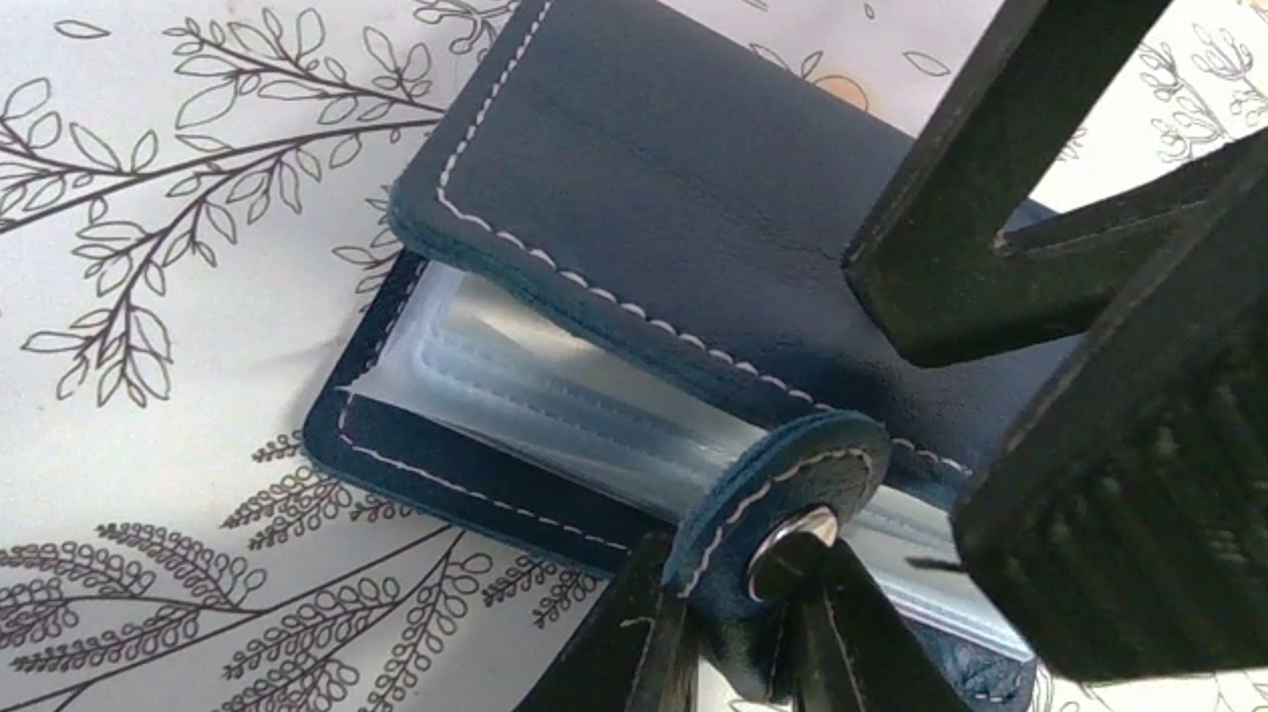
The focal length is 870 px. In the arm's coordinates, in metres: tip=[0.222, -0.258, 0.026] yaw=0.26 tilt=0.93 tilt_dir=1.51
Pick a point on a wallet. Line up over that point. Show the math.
Wallet: at (616, 332)
Where the gripper would land: (747, 585)
Offset right in the image ≈ -0.022 m
Offset up in the image ≈ 0.017 m
Image right, in the arm's axes = (cos(yaw), sin(yaw)) = (cos(0.26), sin(0.26)) = (0.966, 0.257)
Image up, in the arm's axes = (-sin(yaw), cos(yaw)) = (-0.257, 0.966)
Move = offset right × image right + offset up × image up = -0.022 × (0.966, 0.257) + 0.017 × (-0.257, 0.966) = (-0.026, 0.011) m
New position = tip + move = (0.222, -0.258) + (-0.026, 0.011) = (0.196, -0.247) m
Distance to move = √((-0.026)² + 0.011²) = 0.028 m
Lined up before moving (within 0.02 m)? 0.028 ≥ 0.02, so no
